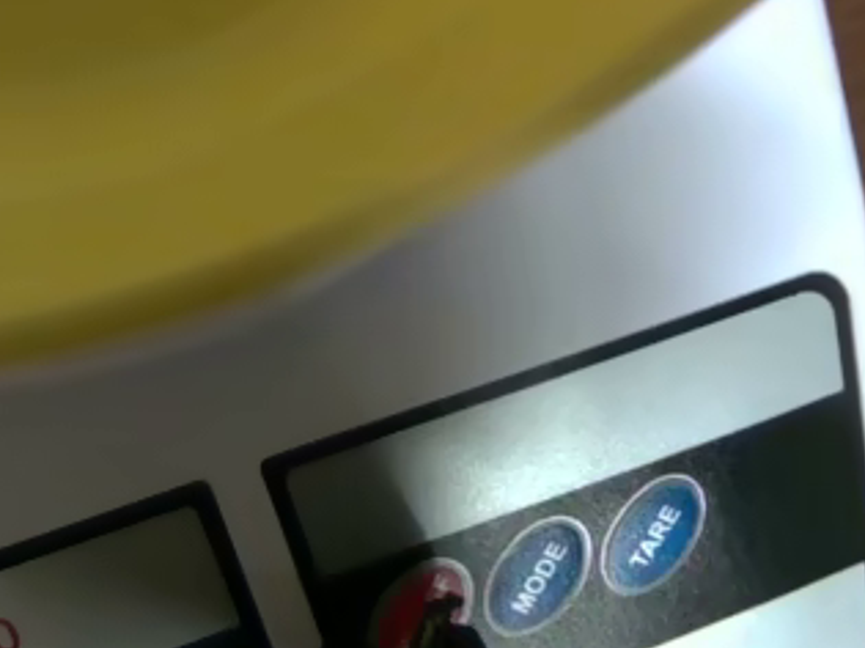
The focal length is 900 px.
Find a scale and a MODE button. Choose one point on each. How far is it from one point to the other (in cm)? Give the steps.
Scale: at (676, 229), depth ≈ 9.6 cm
MODE button: at (536, 575), depth ≈ 10.1 cm
Difference across the image ≈ 4.1 cm
Depth difference = 10.1 - 9.6 = 0.5 cm
Distance = sqrt(difference across the image^2 + depth difference^2) = sqrt(4.1^2 + 0.5^2) = 4.1 cm
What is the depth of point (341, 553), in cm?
9.6
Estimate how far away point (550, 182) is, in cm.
9.2
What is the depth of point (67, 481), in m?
0.088
